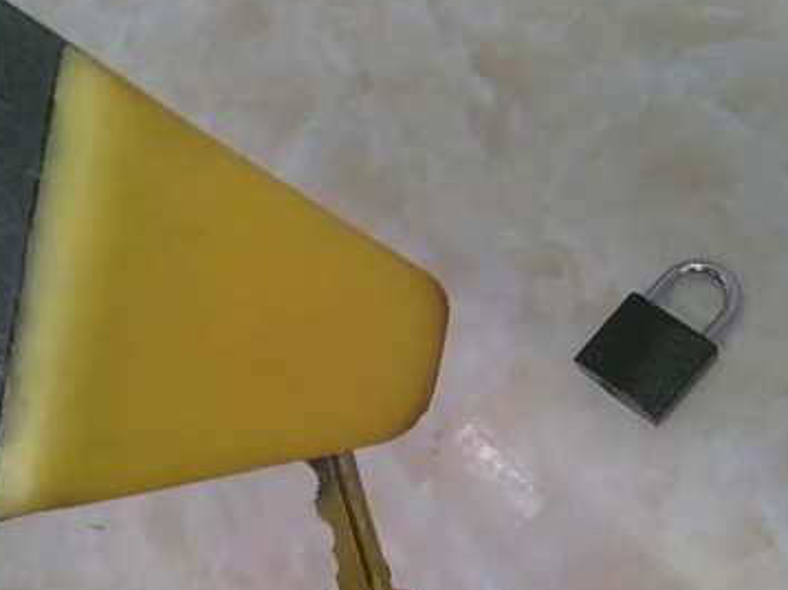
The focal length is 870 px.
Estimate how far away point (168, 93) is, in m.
0.395
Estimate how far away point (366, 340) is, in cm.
7.7
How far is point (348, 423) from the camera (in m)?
0.077
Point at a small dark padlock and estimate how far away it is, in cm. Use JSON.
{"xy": [643, 355], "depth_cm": 25.6}
